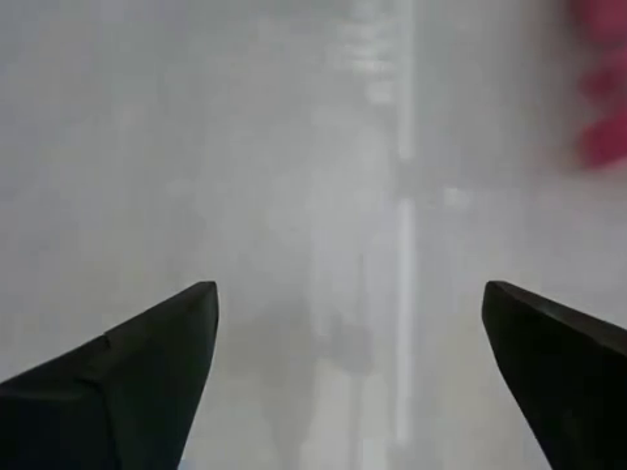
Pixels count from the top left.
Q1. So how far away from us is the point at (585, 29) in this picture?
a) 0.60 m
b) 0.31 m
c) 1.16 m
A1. b

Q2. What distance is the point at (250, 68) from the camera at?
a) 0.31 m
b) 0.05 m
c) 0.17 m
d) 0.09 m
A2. a

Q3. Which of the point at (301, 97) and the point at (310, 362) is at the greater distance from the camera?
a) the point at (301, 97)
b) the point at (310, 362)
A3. a

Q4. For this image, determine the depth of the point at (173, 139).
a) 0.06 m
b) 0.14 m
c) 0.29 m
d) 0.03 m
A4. c

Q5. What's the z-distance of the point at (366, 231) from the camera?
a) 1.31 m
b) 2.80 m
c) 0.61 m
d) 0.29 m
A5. d

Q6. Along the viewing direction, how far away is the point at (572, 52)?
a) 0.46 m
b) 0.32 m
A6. b

